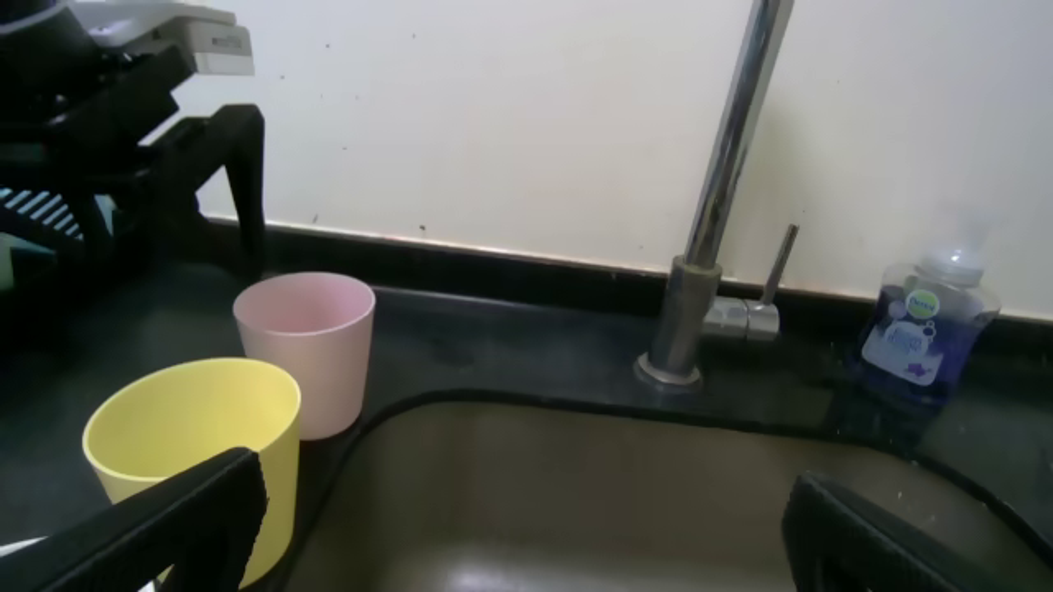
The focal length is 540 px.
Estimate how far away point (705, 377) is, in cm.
43.9
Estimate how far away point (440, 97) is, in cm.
45.5
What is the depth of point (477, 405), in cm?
39.2
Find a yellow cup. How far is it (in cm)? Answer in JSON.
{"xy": [209, 405], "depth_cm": 25.6}
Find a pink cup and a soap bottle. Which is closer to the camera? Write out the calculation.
Pink cup: at (305, 311), depth ≈ 34.6 cm
Soap bottle: at (933, 313), depth ≈ 42.3 cm
Comparison: 34.6 < 42.3
Closer to the camera: pink cup
